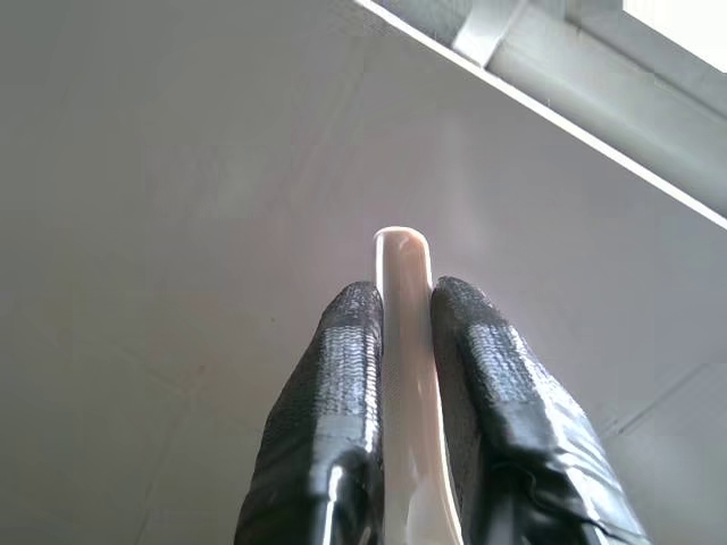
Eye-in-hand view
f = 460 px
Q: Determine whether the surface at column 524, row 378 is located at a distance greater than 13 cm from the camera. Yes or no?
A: No
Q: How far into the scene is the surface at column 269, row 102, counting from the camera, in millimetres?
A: Looks like 197 mm.
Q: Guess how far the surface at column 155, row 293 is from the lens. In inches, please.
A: 10.3 in from the camera.
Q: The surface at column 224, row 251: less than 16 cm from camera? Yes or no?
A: No
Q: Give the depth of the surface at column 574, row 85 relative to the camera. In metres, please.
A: Somewhere near 0.240 m.
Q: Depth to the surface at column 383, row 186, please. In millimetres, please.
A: It's roughly 201 mm from the lens.
